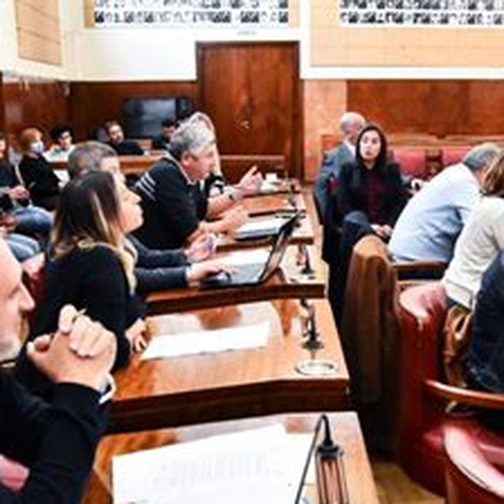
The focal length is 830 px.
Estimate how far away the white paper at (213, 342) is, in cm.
237.9
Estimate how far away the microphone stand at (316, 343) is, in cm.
216.6
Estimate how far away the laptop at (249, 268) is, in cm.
301.8
